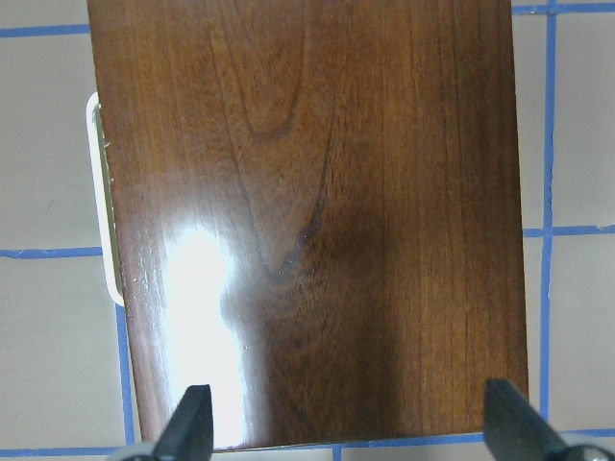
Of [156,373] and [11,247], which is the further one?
[11,247]

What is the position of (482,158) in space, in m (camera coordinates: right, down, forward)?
(0.110, -0.047, 0.283)

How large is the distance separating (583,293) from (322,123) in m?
0.399

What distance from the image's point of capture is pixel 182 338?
291mm

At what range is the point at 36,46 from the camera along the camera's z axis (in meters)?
0.483

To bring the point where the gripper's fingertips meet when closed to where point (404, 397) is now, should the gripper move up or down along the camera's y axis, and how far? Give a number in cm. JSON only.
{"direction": "down", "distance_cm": 5.2}

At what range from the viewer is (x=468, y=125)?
28.1cm

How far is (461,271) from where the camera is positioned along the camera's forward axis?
0.289m

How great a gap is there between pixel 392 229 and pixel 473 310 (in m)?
0.076

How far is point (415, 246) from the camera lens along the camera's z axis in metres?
0.288

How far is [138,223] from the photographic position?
28.4cm

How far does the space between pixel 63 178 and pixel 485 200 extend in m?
0.442

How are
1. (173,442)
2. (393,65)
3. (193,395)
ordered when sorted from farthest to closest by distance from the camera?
(393,65)
(193,395)
(173,442)

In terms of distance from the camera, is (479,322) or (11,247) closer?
(479,322)

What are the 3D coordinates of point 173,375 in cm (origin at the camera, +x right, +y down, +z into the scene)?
(-9.0, 9.4, 29.2)

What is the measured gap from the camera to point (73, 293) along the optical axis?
506mm

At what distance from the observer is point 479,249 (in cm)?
28.8

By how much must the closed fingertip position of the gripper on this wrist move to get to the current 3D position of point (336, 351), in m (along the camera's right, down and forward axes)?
(0.005, 0.021, 0.133)

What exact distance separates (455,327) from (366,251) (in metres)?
0.077

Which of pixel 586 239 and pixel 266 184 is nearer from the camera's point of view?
pixel 266 184

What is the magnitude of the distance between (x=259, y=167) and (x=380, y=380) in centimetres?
16.0

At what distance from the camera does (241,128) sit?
280mm

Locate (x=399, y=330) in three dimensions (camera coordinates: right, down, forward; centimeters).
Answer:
(5.8, 6.5, 29.2)

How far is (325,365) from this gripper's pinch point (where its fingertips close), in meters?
0.137

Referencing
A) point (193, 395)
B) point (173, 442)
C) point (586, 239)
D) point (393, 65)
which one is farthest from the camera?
point (586, 239)

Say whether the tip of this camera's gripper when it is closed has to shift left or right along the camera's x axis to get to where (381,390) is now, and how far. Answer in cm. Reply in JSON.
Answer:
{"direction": "right", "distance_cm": 3.4}

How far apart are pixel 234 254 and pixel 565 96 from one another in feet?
1.360
